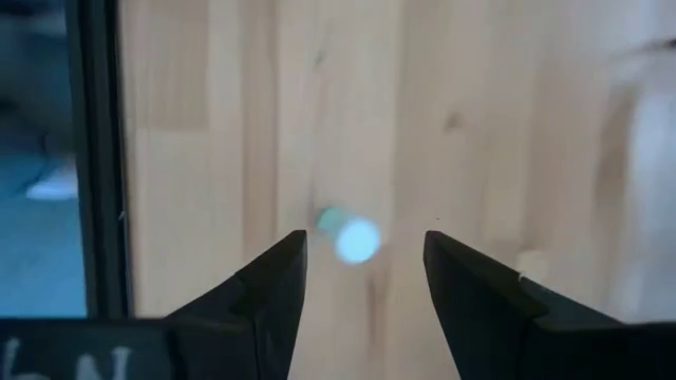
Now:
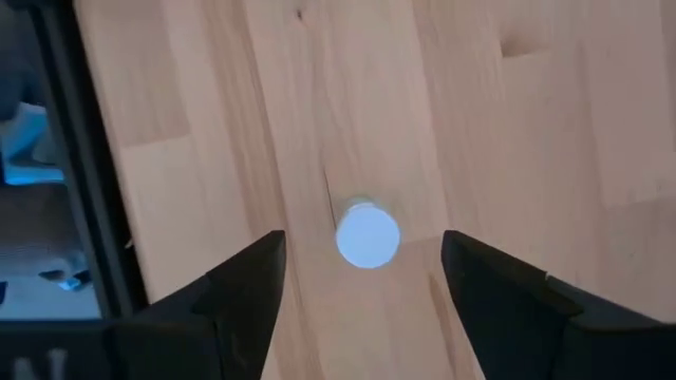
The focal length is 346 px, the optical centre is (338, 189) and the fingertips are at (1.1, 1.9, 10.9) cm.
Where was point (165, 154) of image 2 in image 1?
[181, 143]
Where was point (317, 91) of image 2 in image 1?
[320, 121]
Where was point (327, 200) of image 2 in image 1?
[310, 204]
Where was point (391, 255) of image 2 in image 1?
[372, 258]
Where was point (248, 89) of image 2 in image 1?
[267, 106]
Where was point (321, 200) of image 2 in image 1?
[306, 203]
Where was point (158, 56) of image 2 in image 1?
[194, 55]
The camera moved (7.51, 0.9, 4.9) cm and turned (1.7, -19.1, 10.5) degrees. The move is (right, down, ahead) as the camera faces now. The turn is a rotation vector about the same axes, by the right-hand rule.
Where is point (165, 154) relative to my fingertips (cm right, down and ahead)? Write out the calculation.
In image 1: (181, 143)
Lens distortion: small
Corrected for the turn = (181, 143) rotated by (-1.7, 19.1, -10.5) degrees = (301, 174)
Shift in x = 301 - 165 = 136 px
Pixels from centre = 301 - 338 = -37 px
Depth = (focal length * move right - pixels from centre * move ahead) / shift = (346 * 7.51 - (-37) * 4.9) / 136 = (2598.46 - (-181.3)) / 136 = 2779.76 / 136 = 20.4 cm
Right of the camera = (x - centre x) * depth / focal length = (165 - 338) * 20.4 / 346 = -10.2 cm
Down from the camera = (y - centre y) * depth / focal length = (154 - 189) * 20.4 / 346 = -2.1 cm
Offset = (right, down, depth) - fingertips = (-10.2, -2.1, 20.4) - (1.1, 1.9, 10.9) = (-11.3, -4.0, 9.5) cm
Would the fingertips close on that exact spot? no
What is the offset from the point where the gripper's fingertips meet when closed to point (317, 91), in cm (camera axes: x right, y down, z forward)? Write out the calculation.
In image 1: (320, 121)
Lens distortion: small
Corrected for the turn = (320, 121) rotated by (-1.7, 19.1, -10.5) degrees = (425, 123)
Shift in x = 425 - 317 = 108 px
Pixels from centre = 425 - 338 = 87 px
Depth = (focal length * move right - pixels from centre * move ahead) / shift = (346 * 7.51 - 87 * 4.9) / 108 = (2598.46 - 426.3) / 108 = 2172.16 / 108 = 20.1 cm
Right of the camera = (x - centre x) * depth / focal length = (317 - 338) * 20.1 / 346 = -1.2 cm
Down from the camera = (y - centre y) * depth / focal length = (91 - 189) * 20.1 / 346 = -5.7 cm
Offset = (right, down, depth) - fingertips = (-1.2, -5.7, 20.1) - (1.1, 1.9, 10.9) = (-2.3, -7.6, 9.2) cm
Would the fingertips close on that exact spot? no
